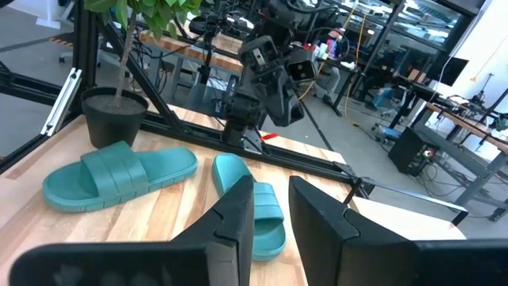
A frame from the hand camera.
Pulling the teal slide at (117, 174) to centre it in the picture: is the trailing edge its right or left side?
Left
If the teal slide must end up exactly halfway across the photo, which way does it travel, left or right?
Right
